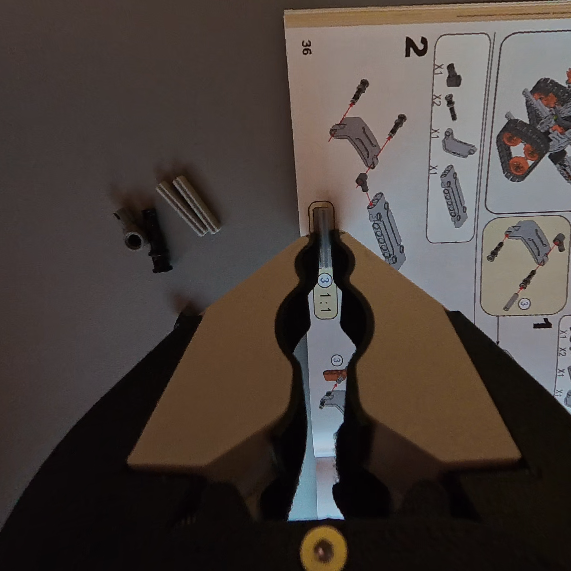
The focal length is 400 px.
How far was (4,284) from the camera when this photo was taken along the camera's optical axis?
0.568ft

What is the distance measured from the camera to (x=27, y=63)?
0.460 ft

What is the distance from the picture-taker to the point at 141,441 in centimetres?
7.2

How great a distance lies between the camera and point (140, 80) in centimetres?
13.9

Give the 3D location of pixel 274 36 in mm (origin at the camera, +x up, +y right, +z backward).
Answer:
(82, -3, -130)

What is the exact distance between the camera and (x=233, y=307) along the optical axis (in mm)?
101

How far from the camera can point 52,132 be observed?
149 mm

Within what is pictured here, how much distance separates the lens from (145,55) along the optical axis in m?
0.14

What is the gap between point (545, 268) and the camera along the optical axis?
0.472 ft

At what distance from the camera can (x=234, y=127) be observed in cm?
14.2

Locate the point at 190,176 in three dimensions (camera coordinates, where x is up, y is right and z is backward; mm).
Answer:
(40, -33, -150)

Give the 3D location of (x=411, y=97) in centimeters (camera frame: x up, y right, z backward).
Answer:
(6.5, 4.4, -13.2)
